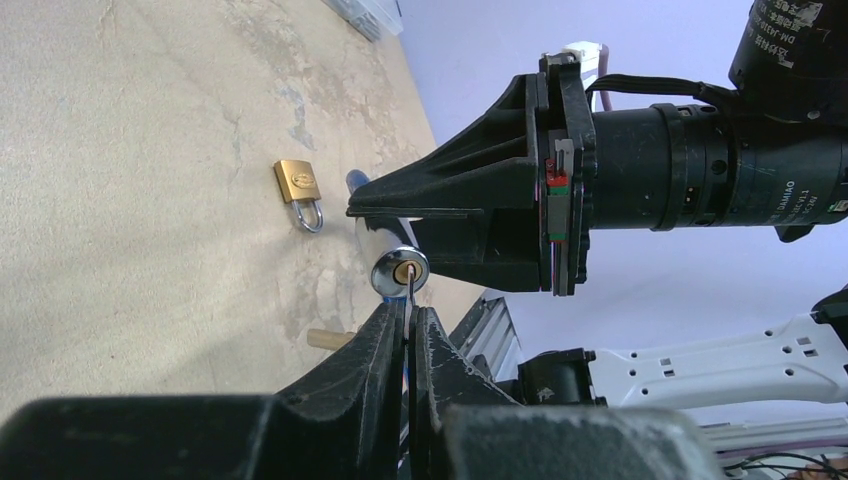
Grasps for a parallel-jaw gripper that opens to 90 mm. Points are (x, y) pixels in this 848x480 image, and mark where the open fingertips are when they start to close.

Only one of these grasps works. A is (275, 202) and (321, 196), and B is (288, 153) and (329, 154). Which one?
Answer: A

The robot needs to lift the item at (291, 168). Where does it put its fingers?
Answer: [[261, 195], [323, 182]]

